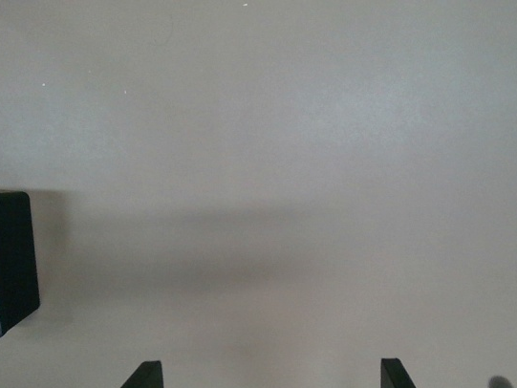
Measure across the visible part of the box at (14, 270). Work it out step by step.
Actual span ≈ 22.8 cm
Edges: (14, 191), (14, 326)
Apparent span = 326 - 191 = 135 px
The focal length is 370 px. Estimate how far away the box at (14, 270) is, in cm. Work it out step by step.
Depth = focal length * actual span / apparent span = 370 * 22.8 / 135 = 62.5 cm
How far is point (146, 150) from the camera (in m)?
0.64
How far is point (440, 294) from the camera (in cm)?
66.5
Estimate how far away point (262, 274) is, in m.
0.67
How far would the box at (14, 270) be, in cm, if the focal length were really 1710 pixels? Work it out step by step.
Depth = focal length * actual span / apparent span = 1710 * 22.8 / 135 = 288.8 cm
